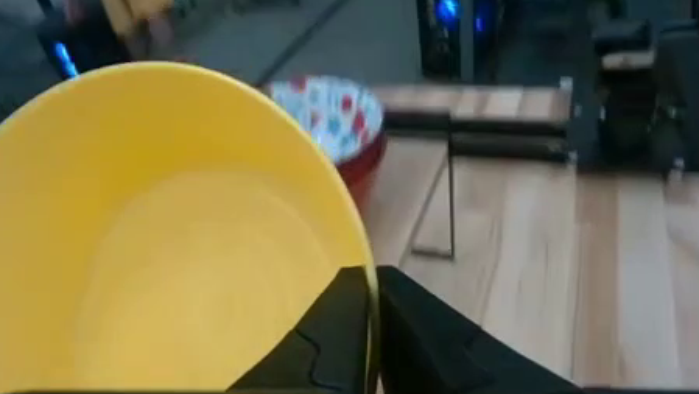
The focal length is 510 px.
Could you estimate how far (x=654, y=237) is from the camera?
0.52m

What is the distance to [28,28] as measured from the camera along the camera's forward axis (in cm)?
295.7

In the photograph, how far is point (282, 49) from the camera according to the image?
3.32 m

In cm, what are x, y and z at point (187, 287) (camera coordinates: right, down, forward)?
(-4.7, 2.6, 14.4)

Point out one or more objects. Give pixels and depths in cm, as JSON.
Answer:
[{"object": "plain yellow mini bowl", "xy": [137, 256], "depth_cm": 14.7}]

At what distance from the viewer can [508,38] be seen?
2.63 metres

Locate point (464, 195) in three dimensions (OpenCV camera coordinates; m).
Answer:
(0.141, -0.002, 0.628)

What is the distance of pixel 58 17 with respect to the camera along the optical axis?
3046 mm

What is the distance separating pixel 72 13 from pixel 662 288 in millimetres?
3562

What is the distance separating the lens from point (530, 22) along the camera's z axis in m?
2.72

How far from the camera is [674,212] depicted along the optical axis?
0.55 metres

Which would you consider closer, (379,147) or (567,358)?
(379,147)

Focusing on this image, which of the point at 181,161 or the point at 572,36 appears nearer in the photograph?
the point at 181,161

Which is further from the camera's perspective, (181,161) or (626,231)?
(626,231)

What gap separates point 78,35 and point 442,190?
3123 millimetres

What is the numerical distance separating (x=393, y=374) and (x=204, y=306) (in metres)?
0.07

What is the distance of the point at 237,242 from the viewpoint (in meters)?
0.14

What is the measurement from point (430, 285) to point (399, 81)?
224.6 cm
